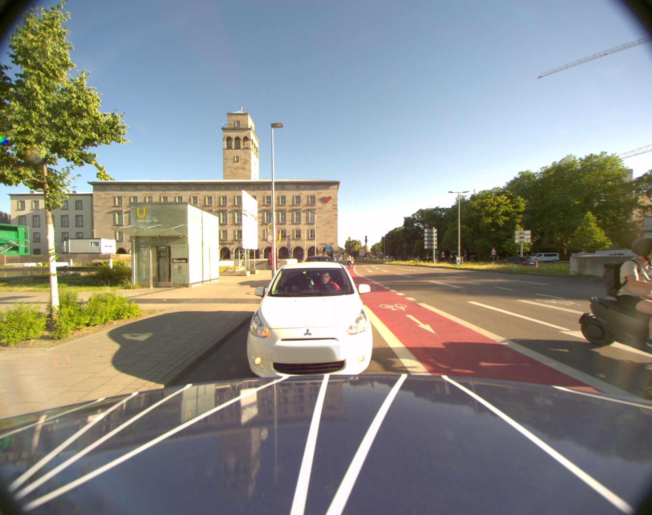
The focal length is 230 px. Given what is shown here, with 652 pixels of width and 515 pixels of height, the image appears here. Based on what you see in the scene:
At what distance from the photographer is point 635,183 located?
168 ft

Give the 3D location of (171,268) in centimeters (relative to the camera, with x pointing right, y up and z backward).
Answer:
(-905, -49, -1328)

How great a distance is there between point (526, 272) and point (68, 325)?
21431 millimetres

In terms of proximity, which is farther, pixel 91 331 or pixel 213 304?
pixel 213 304

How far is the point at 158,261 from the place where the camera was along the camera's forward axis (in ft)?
39.6

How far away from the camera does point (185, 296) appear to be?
9.49 metres

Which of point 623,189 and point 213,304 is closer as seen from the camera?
point 213,304

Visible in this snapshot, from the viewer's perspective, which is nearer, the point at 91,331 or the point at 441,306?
the point at 91,331

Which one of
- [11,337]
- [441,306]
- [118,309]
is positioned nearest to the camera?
[11,337]

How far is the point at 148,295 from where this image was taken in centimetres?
987

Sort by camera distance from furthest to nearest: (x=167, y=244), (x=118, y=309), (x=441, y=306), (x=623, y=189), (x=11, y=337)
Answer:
(x=623, y=189), (x=167, y=244), (x=441, y=306), (x=118, y=309), (x=11, y=337)

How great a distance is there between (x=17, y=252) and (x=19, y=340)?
7238cm

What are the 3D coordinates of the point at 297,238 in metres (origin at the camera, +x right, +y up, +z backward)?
(-7.21, 5.36, -55.87)

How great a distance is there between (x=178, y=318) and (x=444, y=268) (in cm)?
2449

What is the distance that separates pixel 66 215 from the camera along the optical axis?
58.2 meters

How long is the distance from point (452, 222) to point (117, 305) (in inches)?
2764

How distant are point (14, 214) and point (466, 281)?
98864mm

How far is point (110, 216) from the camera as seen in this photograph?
5498 cm

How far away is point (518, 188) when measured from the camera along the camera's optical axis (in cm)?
6263

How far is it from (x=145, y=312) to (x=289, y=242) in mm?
49677

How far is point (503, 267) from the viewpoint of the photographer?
1825 centimetres

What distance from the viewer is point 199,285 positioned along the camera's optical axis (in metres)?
12.5

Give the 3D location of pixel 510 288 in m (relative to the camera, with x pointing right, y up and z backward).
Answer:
(8.28, -1.30, -10.34)
